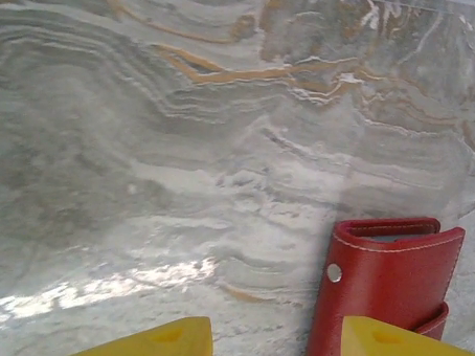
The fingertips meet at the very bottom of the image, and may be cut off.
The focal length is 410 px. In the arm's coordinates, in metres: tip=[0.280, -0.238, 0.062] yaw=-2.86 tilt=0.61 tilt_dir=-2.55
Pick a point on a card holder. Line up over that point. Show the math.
Card holder: at (386, 290)
Where the gripper would land: (192, 260)
Gap right in the image ≈ 0.066 m
Gap up in the image ≈ -0.021 m
Image right, in the arm's axes = (cos(yaw), sin(yaw)) = (cos(-2.86), sin(-2.86)) = (-0.961, -0.278)
Image up, in the arm's axes = (-sin(yaw), cos(yaw)) = (0.278, -0.961)
Move = gap right × image right + gap up × image up = 0.066 × (-0.961, -0.278) + (-0.021) × (0.278, -0.961) = (-0.069, 0.002) m
New position = tip + move = (0.280, -0.238) + (-0.069, 0.002) = (0.211, -0.236) m
Distance to move = √((-0.069)² + 0.002²) = 0.069 m
Lined up already (within 0.02 m)? 0.069 ≥ 0.02, so no
